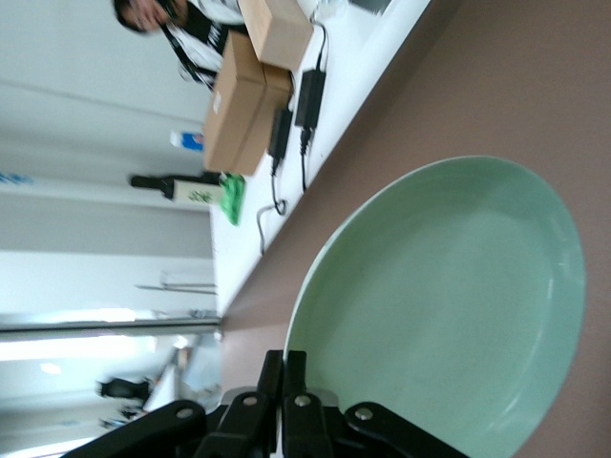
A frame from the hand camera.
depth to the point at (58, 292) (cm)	254.4
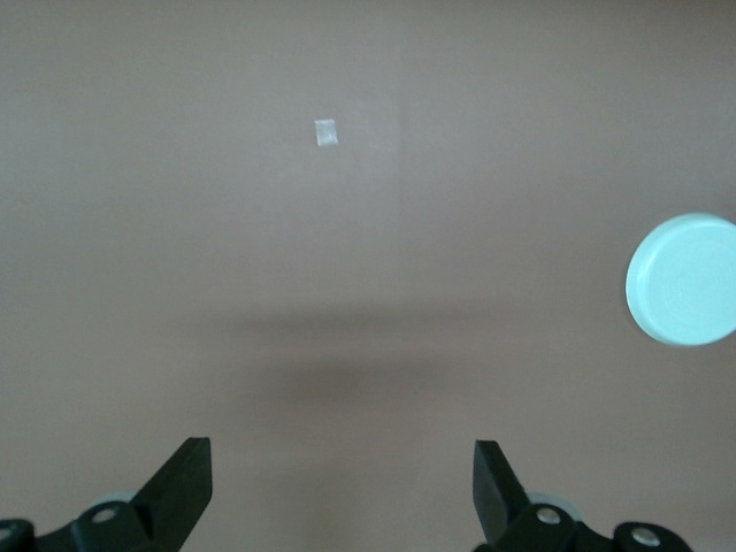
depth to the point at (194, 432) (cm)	61.1
